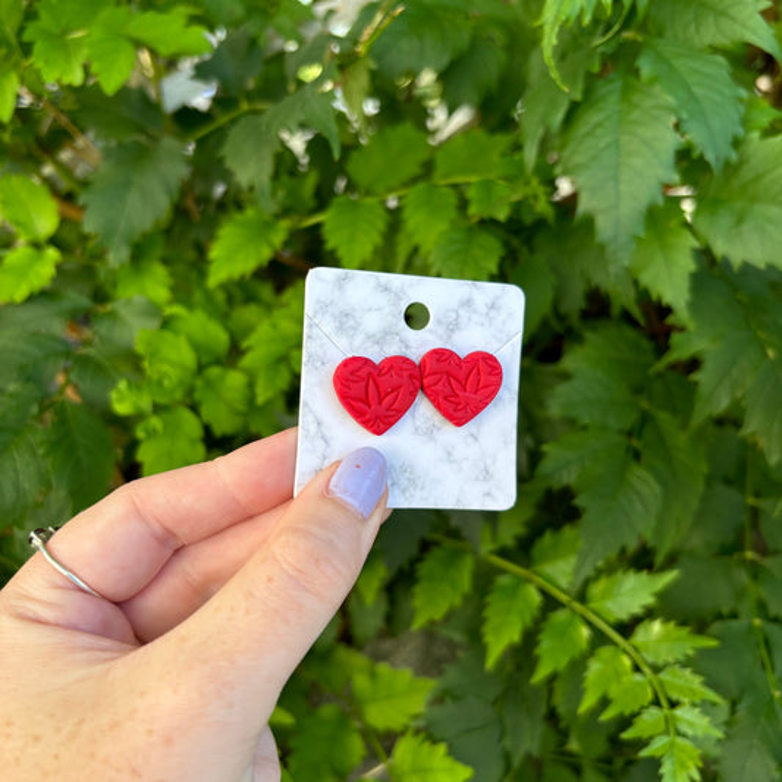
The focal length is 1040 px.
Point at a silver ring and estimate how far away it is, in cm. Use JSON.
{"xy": [55, 562], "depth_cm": 23.4}
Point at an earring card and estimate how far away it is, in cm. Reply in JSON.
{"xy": [413, 385], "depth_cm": 22.9}
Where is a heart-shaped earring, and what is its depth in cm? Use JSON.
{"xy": [377, 389], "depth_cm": 22.5}
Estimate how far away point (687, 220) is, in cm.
26.9
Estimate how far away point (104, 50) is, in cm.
26.4
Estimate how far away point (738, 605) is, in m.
0.309
